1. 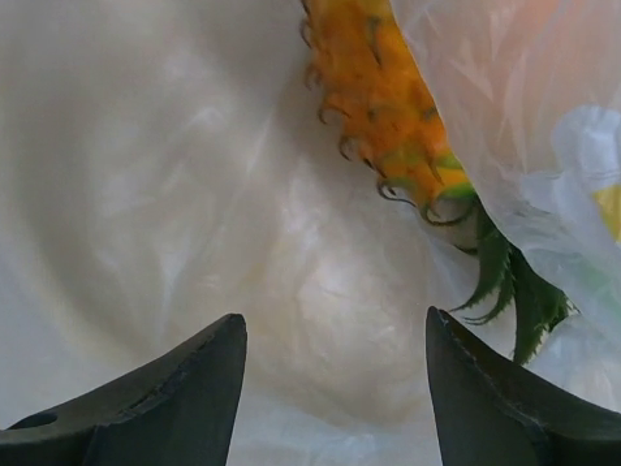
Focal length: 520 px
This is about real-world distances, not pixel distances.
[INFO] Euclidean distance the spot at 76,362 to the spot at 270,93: 14 cm.
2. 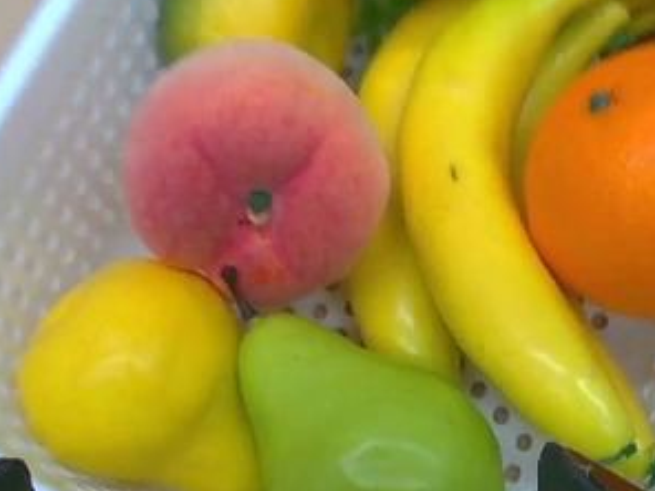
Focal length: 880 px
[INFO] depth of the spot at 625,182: 23 cm.
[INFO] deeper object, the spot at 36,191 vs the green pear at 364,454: The spot at 36,191.
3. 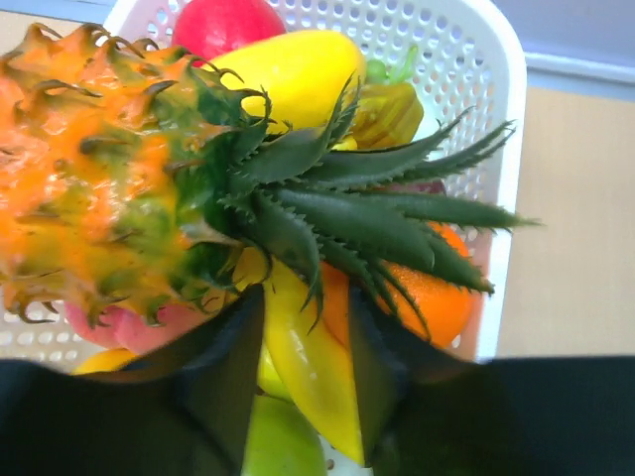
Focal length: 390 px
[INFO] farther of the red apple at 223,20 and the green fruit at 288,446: The red apple.
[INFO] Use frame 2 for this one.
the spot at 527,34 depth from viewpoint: 29 cm.
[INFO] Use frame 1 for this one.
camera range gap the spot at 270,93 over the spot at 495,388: 15 cm.
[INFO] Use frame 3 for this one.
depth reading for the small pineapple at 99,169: 9 cm.
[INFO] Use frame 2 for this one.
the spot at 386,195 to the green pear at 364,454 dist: 8 cm.
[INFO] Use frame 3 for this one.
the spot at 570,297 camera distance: 27 cm.
